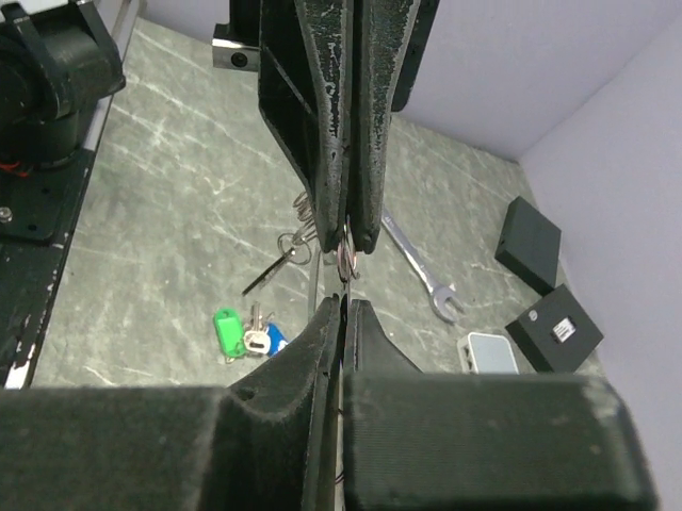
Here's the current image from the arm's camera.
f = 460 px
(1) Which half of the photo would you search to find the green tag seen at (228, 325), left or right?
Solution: Left
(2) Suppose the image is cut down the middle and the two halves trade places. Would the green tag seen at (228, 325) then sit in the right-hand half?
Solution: Yes
